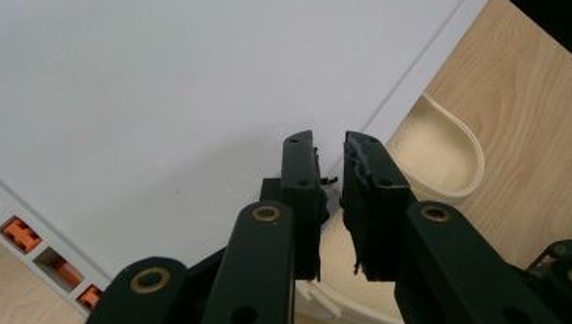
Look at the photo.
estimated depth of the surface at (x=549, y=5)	529 mm
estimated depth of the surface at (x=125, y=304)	53 mm
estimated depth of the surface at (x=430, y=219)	69 mm
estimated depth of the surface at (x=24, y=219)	98 mm
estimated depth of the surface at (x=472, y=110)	363 mm
